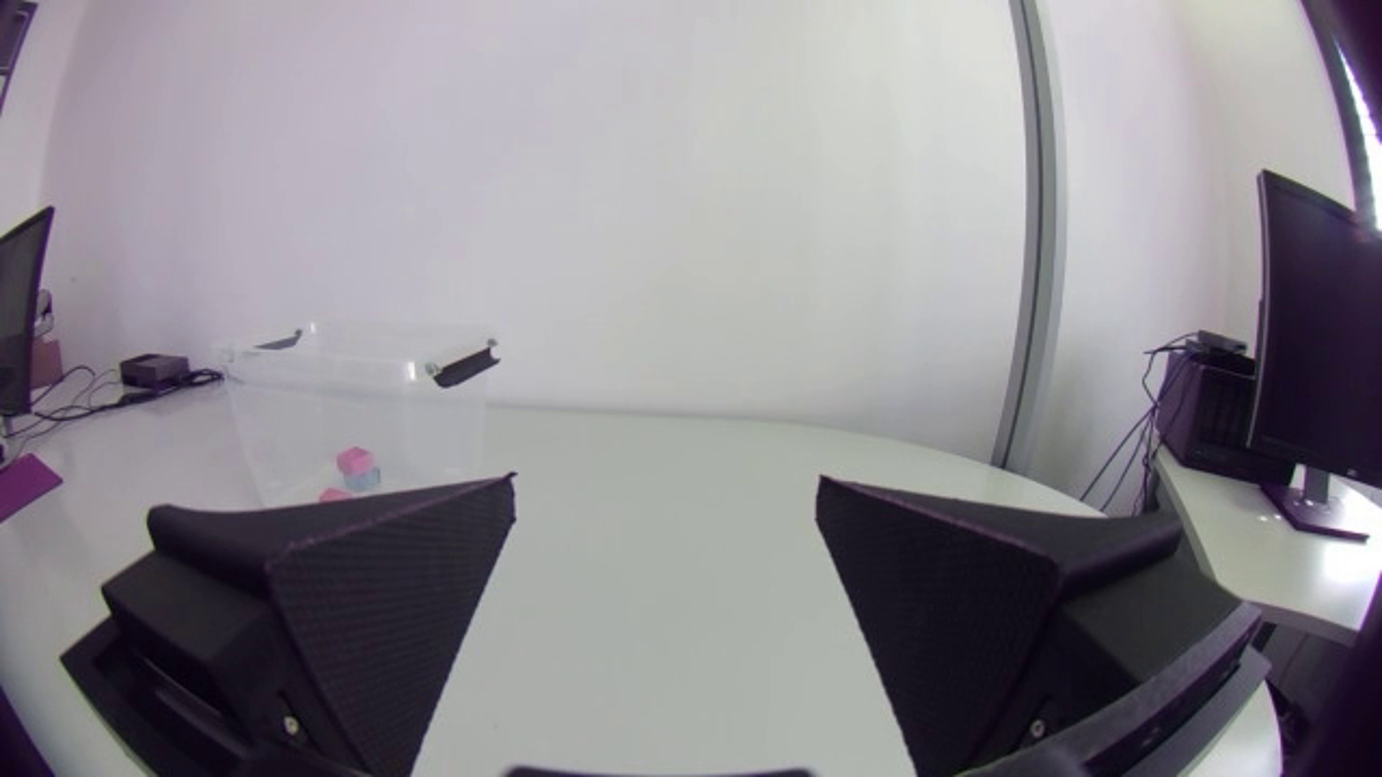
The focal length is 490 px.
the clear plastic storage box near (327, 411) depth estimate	32.8 centimetres
